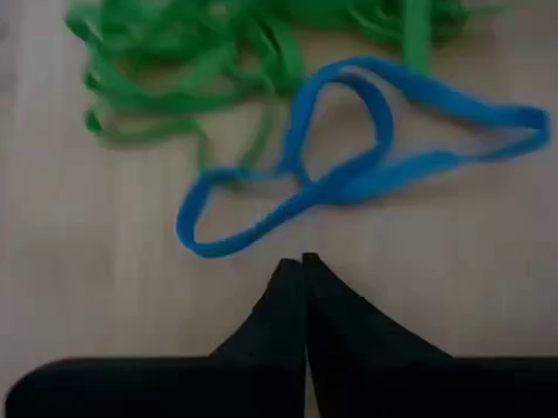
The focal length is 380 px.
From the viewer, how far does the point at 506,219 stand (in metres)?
0.10

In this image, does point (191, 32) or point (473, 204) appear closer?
point (473, 204)

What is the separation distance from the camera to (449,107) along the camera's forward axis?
11.0 centimetres

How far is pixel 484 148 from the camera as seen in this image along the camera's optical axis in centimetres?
10.9

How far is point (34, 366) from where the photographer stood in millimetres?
112

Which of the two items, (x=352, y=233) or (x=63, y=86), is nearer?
(x=352, y=233)

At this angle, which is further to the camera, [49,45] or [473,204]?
[49,45]

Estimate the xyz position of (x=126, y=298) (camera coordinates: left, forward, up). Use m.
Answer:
(0.046, 0.114, -0.027)

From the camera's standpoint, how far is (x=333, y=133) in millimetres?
118

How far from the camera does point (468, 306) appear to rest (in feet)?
0.33

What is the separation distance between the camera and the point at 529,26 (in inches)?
4.57

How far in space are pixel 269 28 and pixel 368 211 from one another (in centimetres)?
6.9

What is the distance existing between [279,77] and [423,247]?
2.71 inches

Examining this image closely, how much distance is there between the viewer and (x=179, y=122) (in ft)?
0.41

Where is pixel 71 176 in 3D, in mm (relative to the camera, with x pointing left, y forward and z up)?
(70, 126, 11)

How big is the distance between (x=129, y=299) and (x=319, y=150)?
7.4cm

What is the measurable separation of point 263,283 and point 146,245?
0.04 metres

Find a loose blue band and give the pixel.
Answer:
(352, 174)
